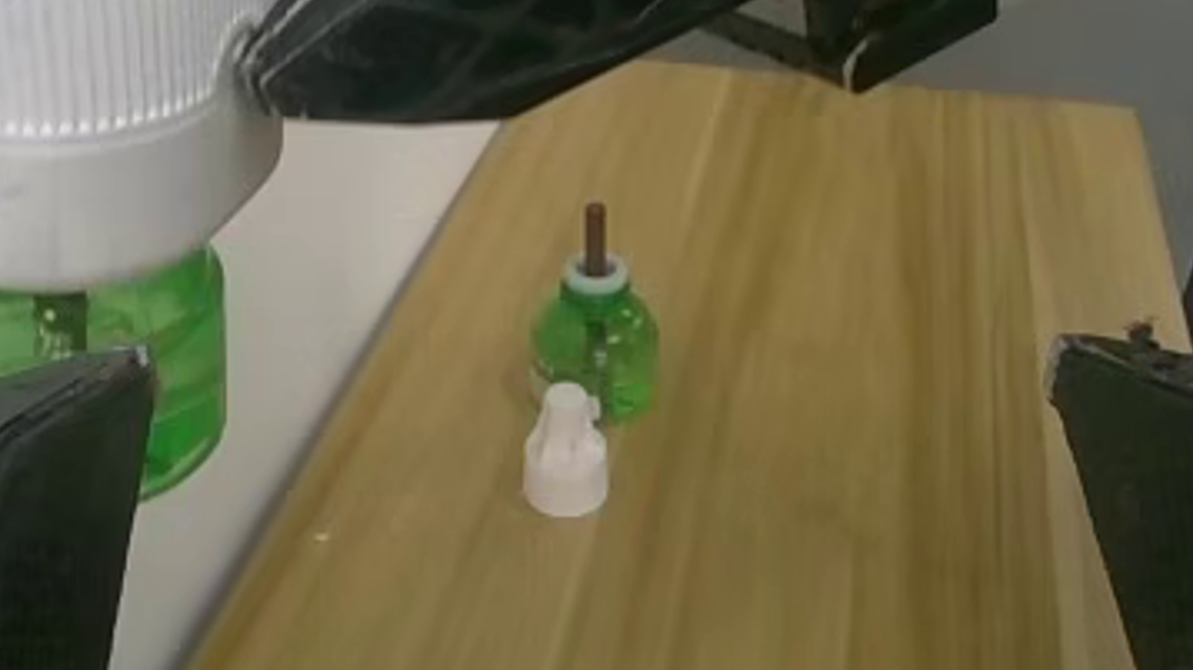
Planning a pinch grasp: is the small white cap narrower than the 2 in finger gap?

Yes.

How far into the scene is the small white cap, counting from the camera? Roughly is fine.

I'd estimate 16 in.

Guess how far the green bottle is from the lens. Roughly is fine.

Maybe 7 in.

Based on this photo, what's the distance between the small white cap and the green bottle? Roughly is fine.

Straight line: 10 in.

